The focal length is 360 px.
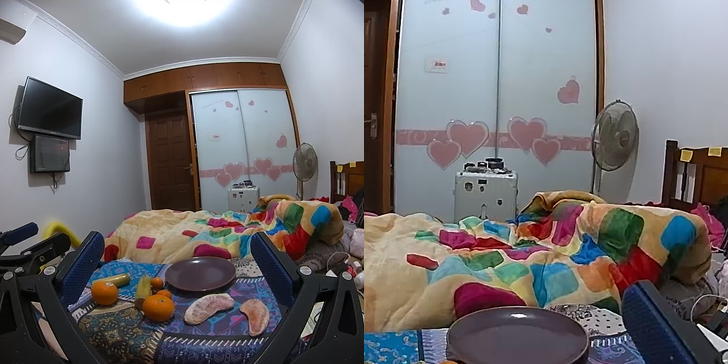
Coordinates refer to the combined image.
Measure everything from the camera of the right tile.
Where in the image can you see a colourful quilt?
(475, 260)

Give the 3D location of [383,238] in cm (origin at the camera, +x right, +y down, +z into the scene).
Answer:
(-48.7, 17.4, 98.4)

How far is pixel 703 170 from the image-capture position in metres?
1.701

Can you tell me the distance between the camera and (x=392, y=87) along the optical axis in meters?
2.026

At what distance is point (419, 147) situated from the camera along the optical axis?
7.142ft

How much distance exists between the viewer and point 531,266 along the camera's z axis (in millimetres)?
853

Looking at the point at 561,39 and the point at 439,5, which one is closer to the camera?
the point at 439,5

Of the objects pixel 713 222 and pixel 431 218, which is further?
pixel 713 222

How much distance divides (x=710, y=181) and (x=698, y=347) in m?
1.768

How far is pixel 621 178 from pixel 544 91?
0.801 meters

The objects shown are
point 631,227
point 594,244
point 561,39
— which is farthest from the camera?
point 561,39

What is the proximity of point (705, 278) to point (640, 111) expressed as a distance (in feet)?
4.811

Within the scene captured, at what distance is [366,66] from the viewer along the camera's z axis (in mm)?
2461

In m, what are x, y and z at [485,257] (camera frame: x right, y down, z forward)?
(-0.161, 0.204, 0.941)

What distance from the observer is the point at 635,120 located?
7.064 feet

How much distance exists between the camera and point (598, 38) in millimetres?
2561

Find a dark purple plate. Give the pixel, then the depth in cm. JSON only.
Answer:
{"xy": [518, 339], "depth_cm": 47.8}

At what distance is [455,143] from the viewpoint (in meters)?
2.259

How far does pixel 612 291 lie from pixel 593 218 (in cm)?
30.6
